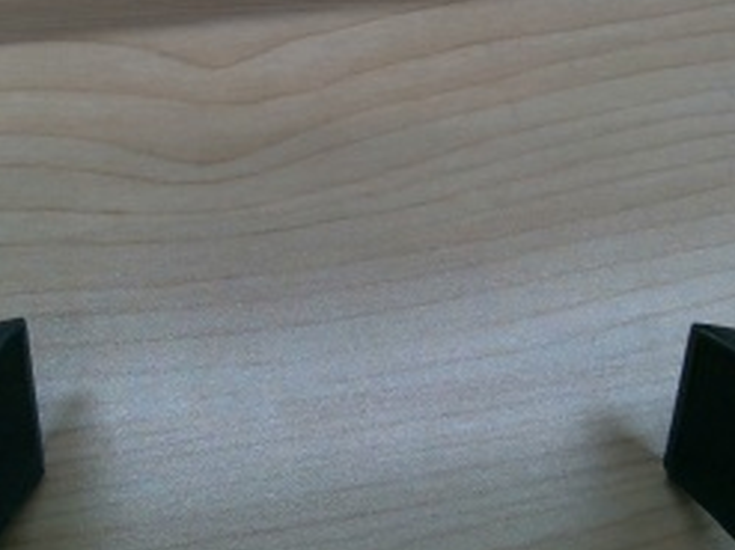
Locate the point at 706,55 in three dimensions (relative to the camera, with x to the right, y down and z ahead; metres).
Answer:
(0.071, -0.046, 0.146)

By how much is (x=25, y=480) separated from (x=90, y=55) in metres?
0.091

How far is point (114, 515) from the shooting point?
88 millimetres

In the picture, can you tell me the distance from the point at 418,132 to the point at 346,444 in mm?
63

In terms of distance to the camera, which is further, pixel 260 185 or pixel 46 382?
pixel 260 185

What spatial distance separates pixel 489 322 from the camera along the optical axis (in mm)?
110

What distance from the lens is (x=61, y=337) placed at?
0.101 meters

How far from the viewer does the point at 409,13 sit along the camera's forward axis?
145mm

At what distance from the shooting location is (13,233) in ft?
0.358

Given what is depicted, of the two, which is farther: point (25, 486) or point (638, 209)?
point (638, 209)

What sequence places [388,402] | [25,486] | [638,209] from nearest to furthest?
[25,486]
[388,402]
[638,209]

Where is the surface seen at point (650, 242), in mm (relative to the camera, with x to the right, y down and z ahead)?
(50, -6, 121)

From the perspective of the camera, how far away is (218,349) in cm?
10.2

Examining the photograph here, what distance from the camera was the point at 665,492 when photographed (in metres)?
0.099

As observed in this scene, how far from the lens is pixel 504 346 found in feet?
0.354

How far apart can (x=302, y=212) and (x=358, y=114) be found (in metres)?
0.026

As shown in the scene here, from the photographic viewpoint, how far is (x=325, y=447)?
0.097 metres

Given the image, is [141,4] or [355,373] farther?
[141,4]

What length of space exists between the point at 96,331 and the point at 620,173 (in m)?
0.099

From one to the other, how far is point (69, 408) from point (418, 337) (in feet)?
0.185

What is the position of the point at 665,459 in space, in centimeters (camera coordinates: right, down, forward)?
(4.4, 2.8, 10.0)

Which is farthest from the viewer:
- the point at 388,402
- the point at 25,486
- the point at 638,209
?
the point at 638,209
